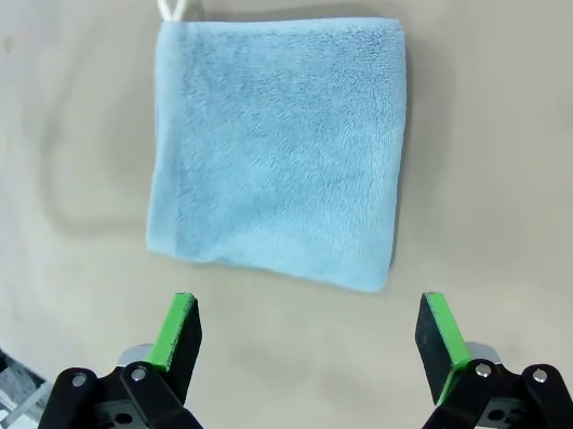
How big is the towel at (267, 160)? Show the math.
True size ~ 17.7 cm
Opposite edges: (249, 267), (292, 20)
Size in the image = sqrt((292 - 249)**2 + (267 - 20)**2) = 251 px
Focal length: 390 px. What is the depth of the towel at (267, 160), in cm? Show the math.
Distance = focal length * true size / size in the image = 390 * 17.7 / 251 = 27.5 cm
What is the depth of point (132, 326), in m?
0.377
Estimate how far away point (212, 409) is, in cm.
37.8
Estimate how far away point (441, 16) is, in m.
0.213
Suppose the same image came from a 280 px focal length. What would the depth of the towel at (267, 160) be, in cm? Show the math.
Distance = focal length * true size / size in the image = 280 * 17.7 / 251 = 19.7 cm
